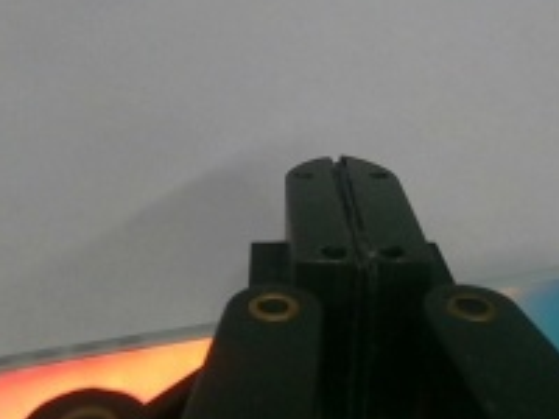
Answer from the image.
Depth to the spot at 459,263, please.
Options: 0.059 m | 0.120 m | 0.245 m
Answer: 0.120 m
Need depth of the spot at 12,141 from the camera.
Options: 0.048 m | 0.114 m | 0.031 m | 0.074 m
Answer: 0.114 m
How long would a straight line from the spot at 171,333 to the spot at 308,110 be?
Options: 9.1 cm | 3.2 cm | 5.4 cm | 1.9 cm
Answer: 5.4 cm
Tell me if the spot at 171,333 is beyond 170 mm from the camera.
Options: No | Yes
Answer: No
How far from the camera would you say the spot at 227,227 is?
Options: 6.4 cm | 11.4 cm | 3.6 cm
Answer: 11.4 cm
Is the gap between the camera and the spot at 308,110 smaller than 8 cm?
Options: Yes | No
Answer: No
